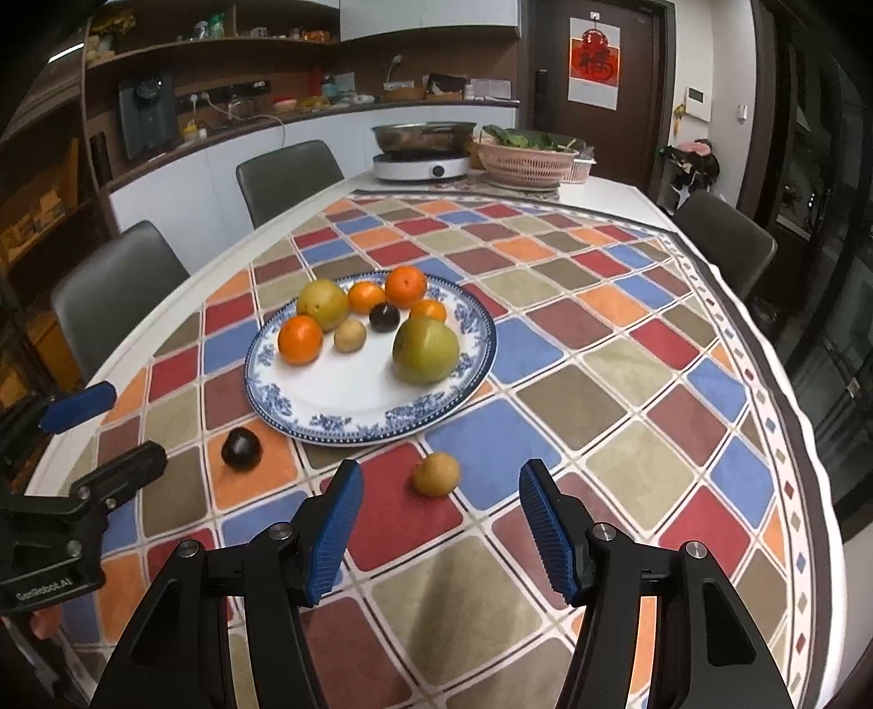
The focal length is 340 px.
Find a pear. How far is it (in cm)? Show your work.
Position in the image: (425, 353)
Edges: (392, 350), (459, 350)
Size in the image = 459 − 392 = 67 px
True size ≈ 4.7 cm
Depth = focal length × true size ÷ size in the image = 340 × 4.7 ÷ 67 = 23.9 cm
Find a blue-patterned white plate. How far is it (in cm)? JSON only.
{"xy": [341, 400], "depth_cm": 23.9}
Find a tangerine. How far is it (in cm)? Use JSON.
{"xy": [301, 336], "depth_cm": 24.8}
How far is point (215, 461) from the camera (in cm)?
20.2
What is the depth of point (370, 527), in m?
0.176
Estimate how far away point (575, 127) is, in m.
1.621
